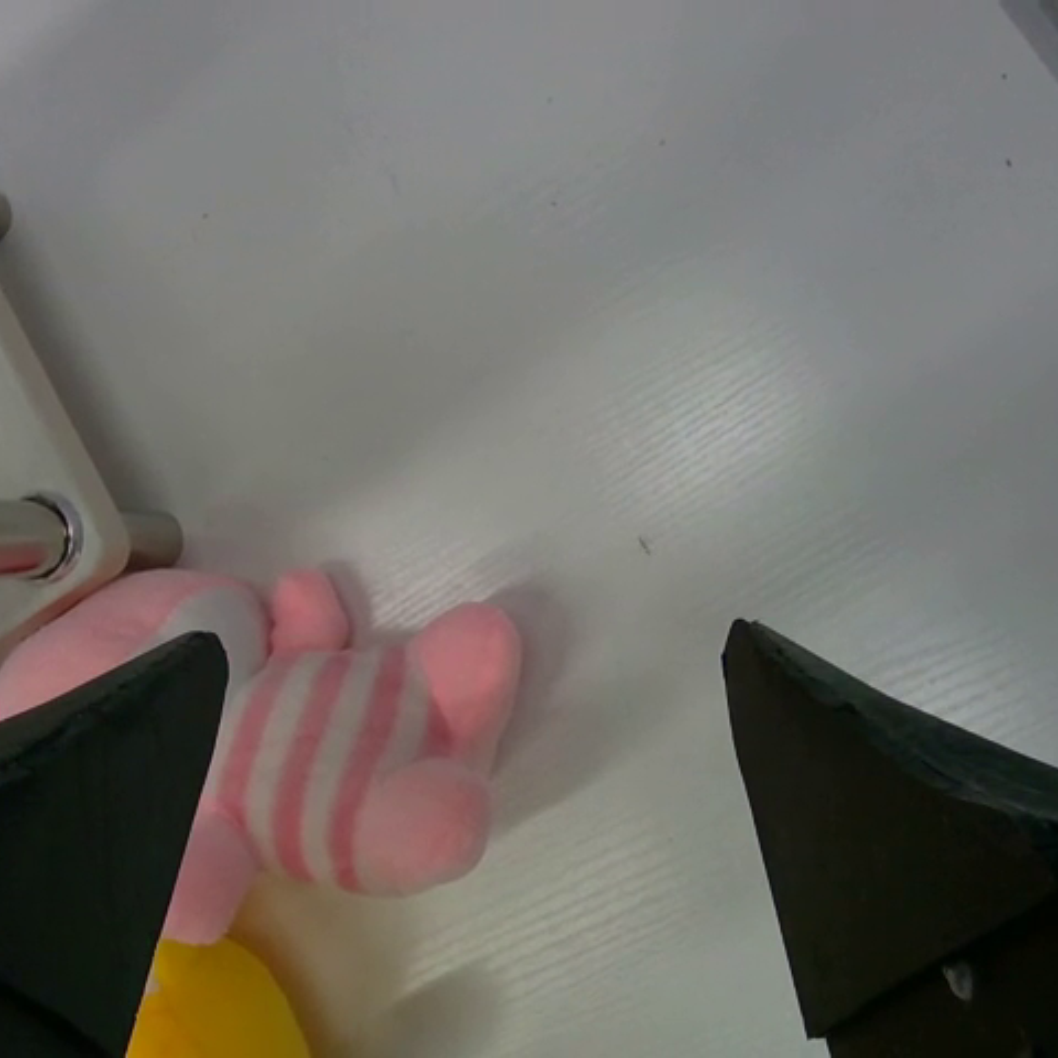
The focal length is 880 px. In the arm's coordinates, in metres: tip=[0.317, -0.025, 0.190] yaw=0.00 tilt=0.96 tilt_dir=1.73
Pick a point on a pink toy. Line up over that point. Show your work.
Pink toy: pixel (353, 754)
Where the gripper would land: (593, 622)
Gap right in the image ≈ -0.065 m
Gap up in the image ≈ -0.038 m
Image right, in the arm's axes = (cos(yaw), sin(yaw)) = (cos(0.00), sin(0.00)) = (1.000, 0.000)
Image up, in the arm's axes = (-sin(yaw), cos(yaw)) = (0.000, 1.000)
Move = gap right × image right + gap up × image up = -0.065 × (1.000, 0.000) + (-0.038) × (0.000, 1.000) = (-0.065, -0.038) m
Target = tip + move = (0.317, -0.025) + (-0.065, -0.038) = (0.252, -0.063) m
Length of the move = √((-0.065)² + (-0.038)²) = 0.075 m
Lined up before moving (within 0.02 m)? 0.075 ≥ 0.02, so no
